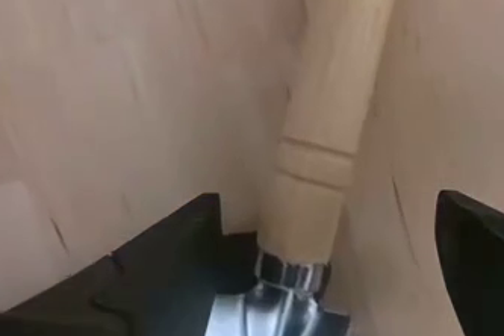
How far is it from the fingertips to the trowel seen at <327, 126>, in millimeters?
19
